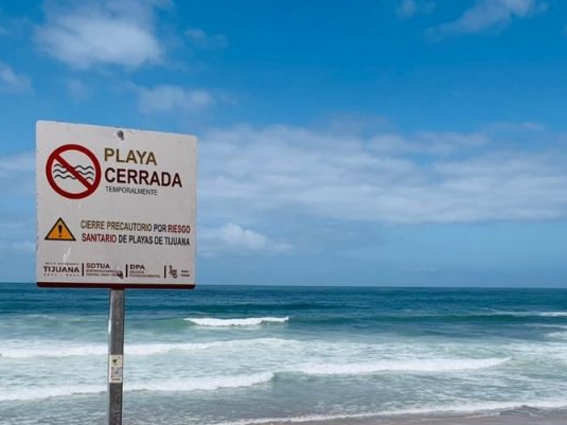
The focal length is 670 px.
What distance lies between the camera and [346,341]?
2580 cm

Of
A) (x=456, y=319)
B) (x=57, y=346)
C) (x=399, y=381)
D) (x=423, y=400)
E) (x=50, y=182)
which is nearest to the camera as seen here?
(x=50, y=182)

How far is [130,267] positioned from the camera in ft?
11.3

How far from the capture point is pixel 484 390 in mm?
14718

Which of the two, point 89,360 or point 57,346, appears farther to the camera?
point 57,346

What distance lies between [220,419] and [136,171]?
864cm

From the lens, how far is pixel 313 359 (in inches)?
770

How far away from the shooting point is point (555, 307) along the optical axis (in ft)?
206

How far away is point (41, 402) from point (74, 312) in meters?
28.7

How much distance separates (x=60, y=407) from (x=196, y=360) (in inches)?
275

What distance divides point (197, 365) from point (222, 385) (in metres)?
3.37

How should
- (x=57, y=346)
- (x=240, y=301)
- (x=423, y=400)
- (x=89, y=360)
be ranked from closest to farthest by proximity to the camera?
(x=423, y=400), (x=89, y=360), (x=57, y=346), (x=240, y=301)

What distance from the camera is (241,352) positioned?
21.0 metres

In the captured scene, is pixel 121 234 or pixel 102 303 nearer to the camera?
pixel 121 234

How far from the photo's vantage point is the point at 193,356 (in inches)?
778

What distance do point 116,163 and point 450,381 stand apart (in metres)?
14.2

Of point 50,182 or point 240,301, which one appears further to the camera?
point 240,301

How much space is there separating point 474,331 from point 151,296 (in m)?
34.2

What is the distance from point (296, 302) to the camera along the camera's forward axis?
60467mm

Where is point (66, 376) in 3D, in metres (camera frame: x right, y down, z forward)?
(-5.08, 3.85, 15.63)

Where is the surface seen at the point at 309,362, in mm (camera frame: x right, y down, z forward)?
(747, 4249, 18763)

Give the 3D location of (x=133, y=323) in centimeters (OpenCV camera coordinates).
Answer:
(-720, 534, 3203)

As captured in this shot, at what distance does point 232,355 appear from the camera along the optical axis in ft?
66.1
